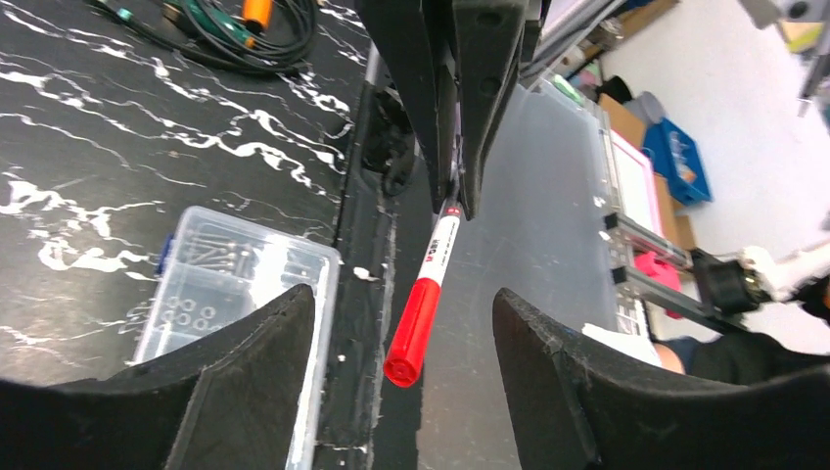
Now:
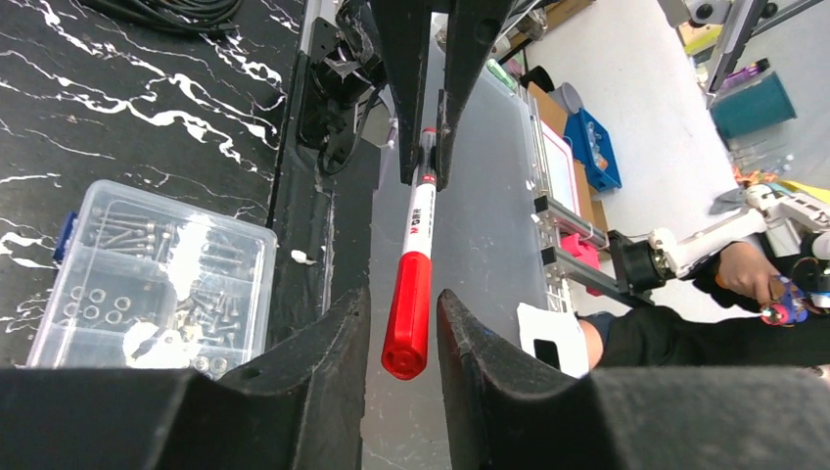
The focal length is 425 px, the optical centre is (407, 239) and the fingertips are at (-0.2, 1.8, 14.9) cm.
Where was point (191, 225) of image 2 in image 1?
[264, 244]
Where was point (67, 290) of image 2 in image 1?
[165, 299]
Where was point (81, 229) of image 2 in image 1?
[177, 248]
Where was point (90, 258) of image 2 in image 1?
[183, 273]
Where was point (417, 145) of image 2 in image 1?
[445, 180]
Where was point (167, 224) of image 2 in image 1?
[246, 244]
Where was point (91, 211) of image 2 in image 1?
[185, 232]
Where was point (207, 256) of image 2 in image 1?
[282, 272]
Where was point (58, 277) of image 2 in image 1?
[158, 288]
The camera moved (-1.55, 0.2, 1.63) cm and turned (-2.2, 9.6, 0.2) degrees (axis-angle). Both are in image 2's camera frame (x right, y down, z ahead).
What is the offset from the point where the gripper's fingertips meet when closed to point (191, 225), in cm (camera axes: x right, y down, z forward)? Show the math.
Same point in image 1: (264, 244)
Lens distortion: small, but there's too little parallax to triangulate reliably
Depth ≈ 31.3 cm
Right of the camera ≈ -16.1 cm
Down from the camera ≈ -1.0 cm
From the fingertips = (right, down, depth) - fingertips = (-16.1, -1.0, 31.3) - (-0.2, 1.8, 14.9) = (-15.9, -2.8, 16.4) cm
Would the fingertips close on that exact spot? no
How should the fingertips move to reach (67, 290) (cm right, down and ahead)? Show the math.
Same point in image 1: (165, 299)
Lens distortion: small
Corrected for the turn = (165, 299) rotated by (2.2, -9.6, -0.2) degrees = (62, 290)
Shift in x = 62 - 67 = -5 px, too small to triangulate
Depth ≈ 25.2 cm
Right of the camera ≈ -20.5 cm
Down from the camera ≈ 3.1 cm
From the fingertips = (right, down, depth) - fingertips = (-20.5, 3.1, 25.2) - (-0.2, 1.8, 14.9) = (-20.3, 1.3, 10.3) cm
Would the fingertips close on that exact spot? no
